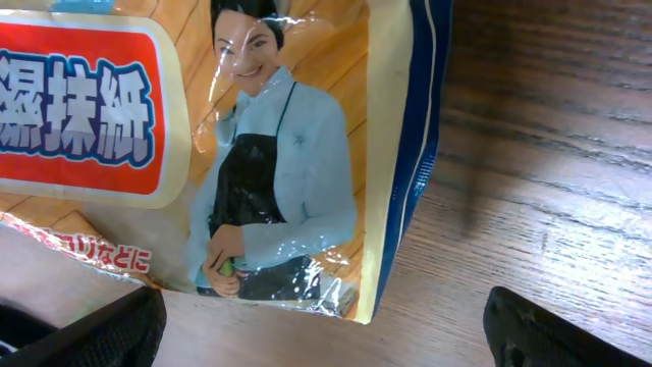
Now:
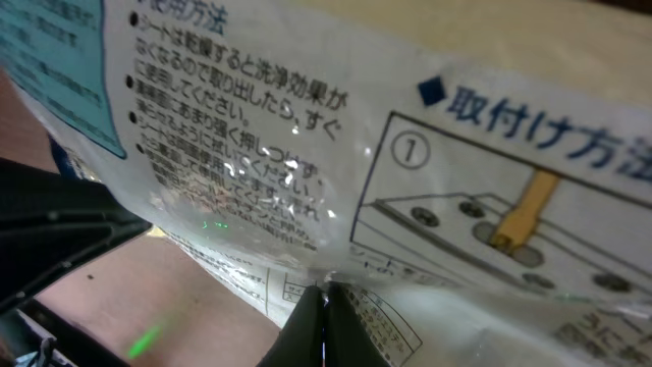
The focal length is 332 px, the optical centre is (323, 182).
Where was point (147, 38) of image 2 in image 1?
out of view
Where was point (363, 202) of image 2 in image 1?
out of view
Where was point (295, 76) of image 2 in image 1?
out of view
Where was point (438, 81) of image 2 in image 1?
out of view
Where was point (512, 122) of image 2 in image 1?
out of view
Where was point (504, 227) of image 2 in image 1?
out of view
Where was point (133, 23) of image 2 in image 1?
out of view
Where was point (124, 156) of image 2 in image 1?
out of view
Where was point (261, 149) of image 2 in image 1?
out of view
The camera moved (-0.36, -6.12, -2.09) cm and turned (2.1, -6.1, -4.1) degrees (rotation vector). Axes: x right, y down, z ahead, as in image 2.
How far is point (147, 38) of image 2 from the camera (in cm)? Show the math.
Same point in image 1: out of view, so can't triangulate
Depth by eye ≈ 7.3 cm
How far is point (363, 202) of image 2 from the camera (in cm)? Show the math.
Same point in image 1: out of view, so can't triangulate
Depth by eye ≈ 7.0 cm
